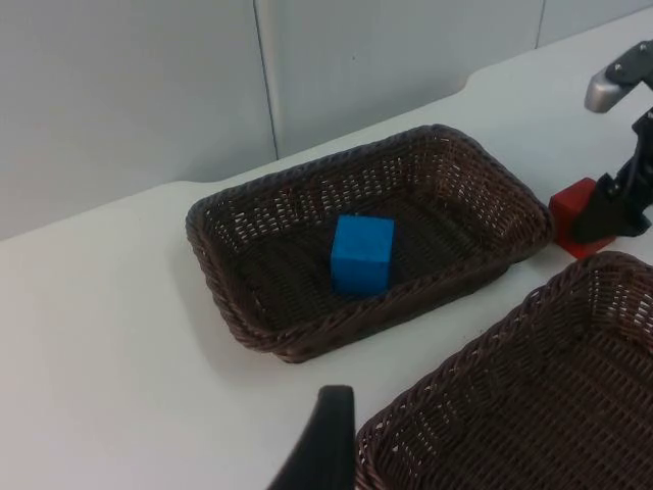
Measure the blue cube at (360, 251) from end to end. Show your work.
Real span ≈ 6.8 cm
Edge pixels: (357, 294), (364, 217)
Apparent span = √((364 − 357)² + (294 − 217)²) = 77 px
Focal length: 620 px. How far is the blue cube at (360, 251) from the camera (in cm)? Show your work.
Depth = focal length × real span ÷ apparent span = 620 × 6.8 ÷ 77 = 54.8 cm
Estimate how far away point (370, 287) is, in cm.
54.3
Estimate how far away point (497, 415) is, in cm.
47.3
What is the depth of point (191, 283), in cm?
59.9
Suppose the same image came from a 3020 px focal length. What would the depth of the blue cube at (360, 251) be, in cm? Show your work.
Depth = focal length × real span ÷ apparent span = 3020 × 6.8 ÷ 77 = 266.7 cm
